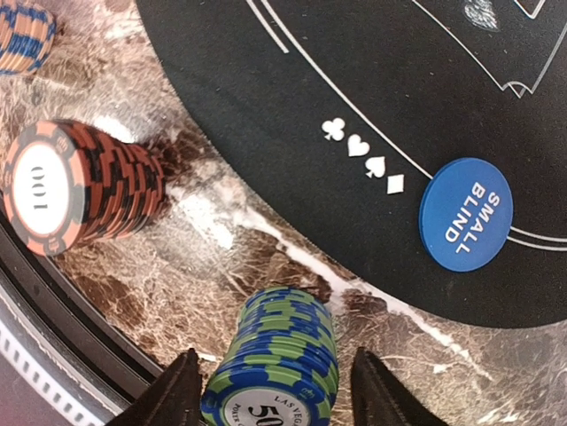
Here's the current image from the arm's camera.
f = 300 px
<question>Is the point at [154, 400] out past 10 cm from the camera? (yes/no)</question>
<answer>no</answer>
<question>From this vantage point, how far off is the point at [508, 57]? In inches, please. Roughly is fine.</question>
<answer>That's 4 in.</answer>
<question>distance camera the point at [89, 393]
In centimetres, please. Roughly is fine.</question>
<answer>The depth is 15 cm.</answer>
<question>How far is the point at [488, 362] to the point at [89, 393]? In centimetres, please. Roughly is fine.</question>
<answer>roughly 25 cm</answer>
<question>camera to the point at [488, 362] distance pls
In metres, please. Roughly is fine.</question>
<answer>0.13 m.</answer>
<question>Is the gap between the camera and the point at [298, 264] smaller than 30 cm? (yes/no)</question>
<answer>yes</answer>
